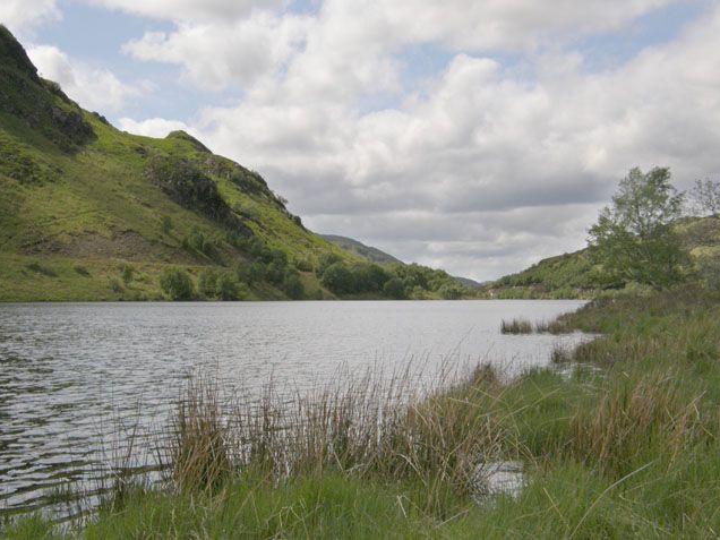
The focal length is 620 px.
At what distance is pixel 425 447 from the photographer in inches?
355

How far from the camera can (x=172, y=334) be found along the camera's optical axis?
145 ft

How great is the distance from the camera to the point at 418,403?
33.6 ft

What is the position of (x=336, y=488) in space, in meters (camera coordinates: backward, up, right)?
(-6.91, -2.45, -0.26)

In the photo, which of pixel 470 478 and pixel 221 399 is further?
pixel 221 399

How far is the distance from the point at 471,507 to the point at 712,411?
572cm

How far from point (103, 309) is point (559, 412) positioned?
73.0 meters

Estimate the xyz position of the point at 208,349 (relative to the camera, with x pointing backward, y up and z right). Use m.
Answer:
(-34.72, -4.46, -8.51)

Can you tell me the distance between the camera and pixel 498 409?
988 centimetres

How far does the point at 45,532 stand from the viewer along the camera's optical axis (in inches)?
259

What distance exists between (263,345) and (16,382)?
16500mm

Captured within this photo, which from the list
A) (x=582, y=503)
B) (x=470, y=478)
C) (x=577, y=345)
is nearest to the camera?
(x=582, y=503)

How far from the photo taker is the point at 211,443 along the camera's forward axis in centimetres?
842

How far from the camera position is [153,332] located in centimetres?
4556

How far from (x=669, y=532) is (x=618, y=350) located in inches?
670

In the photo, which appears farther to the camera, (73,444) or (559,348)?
(559,348)

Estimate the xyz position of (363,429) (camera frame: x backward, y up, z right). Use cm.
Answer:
(-989, -256, 6)

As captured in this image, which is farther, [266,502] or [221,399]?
[221,399]

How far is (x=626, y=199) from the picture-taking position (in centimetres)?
5988

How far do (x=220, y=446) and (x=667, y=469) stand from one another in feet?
19.2

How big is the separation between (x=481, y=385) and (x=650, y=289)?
57.0 meters

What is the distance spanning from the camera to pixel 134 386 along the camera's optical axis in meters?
21.4

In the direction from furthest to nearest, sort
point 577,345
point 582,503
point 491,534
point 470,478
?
point 577,345 → point 470,478 → point 582,503 → point 491,534
